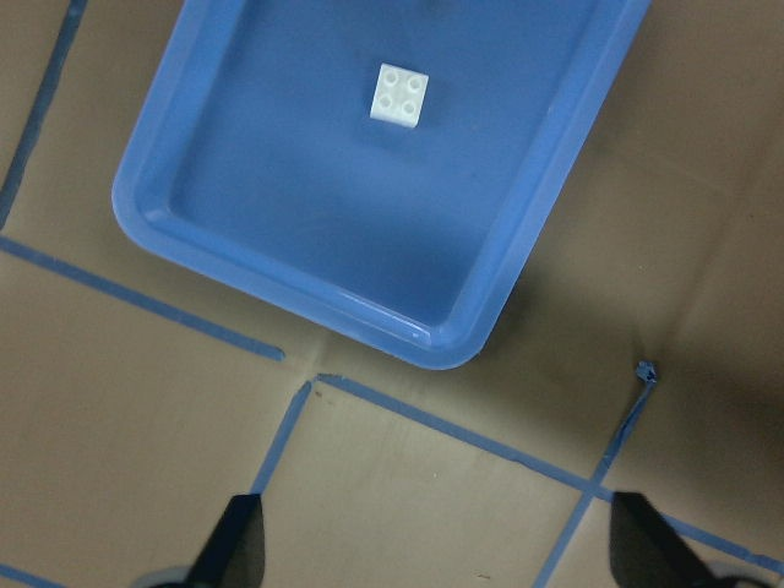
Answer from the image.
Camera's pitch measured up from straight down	10 deg
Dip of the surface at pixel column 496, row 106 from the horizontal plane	1 deg
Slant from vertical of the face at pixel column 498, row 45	90 deg
